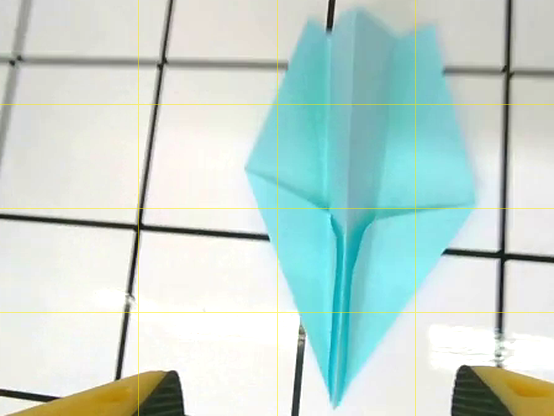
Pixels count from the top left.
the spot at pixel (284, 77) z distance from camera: 0.28 metres
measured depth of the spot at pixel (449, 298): 0.24 metres
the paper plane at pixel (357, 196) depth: 0.25 metres
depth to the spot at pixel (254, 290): 0.27 metres
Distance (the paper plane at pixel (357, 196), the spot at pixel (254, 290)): 0.07 metres
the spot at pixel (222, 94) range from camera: 0.29 metres
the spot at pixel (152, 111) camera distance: 0.30 metres
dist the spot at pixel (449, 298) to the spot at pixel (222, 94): 0.17 metres
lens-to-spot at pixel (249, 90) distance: 0.29 metres
